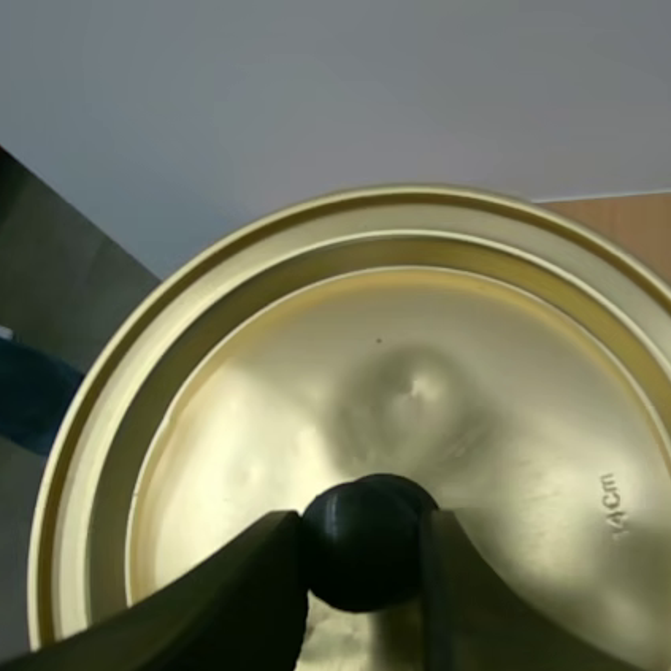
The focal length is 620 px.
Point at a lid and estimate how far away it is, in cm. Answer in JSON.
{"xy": [451, 340], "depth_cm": 14.9}
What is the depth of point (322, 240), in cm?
15.2
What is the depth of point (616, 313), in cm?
13.7
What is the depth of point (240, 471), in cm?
14.9
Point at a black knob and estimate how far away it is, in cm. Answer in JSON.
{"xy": [362, 524], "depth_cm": 11.8}
